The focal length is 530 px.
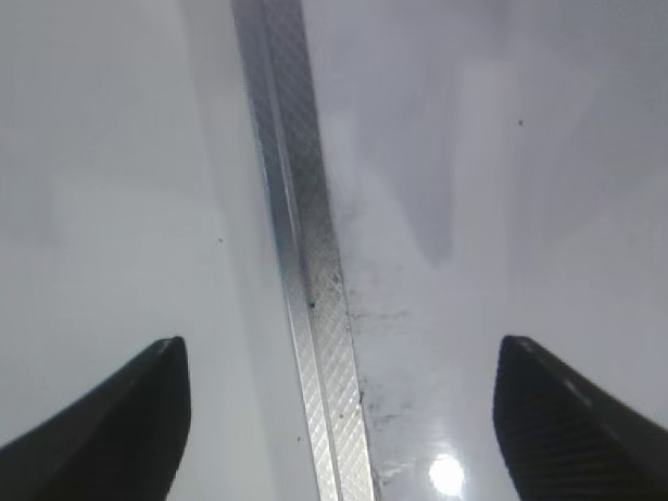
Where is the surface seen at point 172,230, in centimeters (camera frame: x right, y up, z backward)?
(-5.0, 0.6, -16.5)

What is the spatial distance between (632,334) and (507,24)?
0.334ft

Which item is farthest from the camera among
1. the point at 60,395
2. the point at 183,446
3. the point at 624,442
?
the point at 60,395

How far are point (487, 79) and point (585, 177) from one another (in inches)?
1.63

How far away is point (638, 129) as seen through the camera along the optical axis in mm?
154

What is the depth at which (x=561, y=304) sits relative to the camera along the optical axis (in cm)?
16.7

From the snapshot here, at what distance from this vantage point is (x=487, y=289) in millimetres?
165

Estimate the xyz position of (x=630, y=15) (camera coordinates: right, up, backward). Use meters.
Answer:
(0.082, 0.065, -0.147)

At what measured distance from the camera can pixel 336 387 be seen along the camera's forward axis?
0.173 meters

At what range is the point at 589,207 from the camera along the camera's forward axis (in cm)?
16.0

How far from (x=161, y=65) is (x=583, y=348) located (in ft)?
0.505

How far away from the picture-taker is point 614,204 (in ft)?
0.524

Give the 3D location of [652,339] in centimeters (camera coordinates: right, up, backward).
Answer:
(10.0, -2.8, -17.0)

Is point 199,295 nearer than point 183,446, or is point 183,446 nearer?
point 183,446

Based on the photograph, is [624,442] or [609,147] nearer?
[624,442]

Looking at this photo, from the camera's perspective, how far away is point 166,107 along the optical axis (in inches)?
6.13

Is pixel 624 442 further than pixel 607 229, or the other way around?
pixel 607 229

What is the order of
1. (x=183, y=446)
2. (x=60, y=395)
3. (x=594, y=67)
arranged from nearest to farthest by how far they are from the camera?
(x=183, y=446)
(x=594, y=67)
(x=60, y=395)

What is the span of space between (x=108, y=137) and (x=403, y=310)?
10.3cm

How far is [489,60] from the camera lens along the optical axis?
0.149m

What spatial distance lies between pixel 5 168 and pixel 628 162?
18.3cm

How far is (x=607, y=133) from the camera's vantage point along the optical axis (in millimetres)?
154

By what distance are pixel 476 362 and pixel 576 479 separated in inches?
3.33
